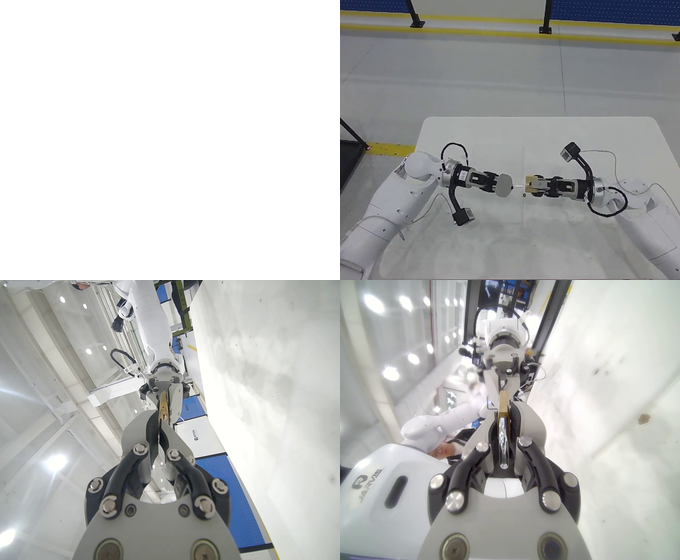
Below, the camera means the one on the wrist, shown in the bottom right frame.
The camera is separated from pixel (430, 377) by 455 cm.
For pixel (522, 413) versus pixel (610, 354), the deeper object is pixel (610, 354).
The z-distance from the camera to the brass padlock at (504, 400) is 12 cm.
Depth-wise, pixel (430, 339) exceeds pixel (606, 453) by 399 cm.
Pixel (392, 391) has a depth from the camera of 361 cm.
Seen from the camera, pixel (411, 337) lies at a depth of 359 cm.
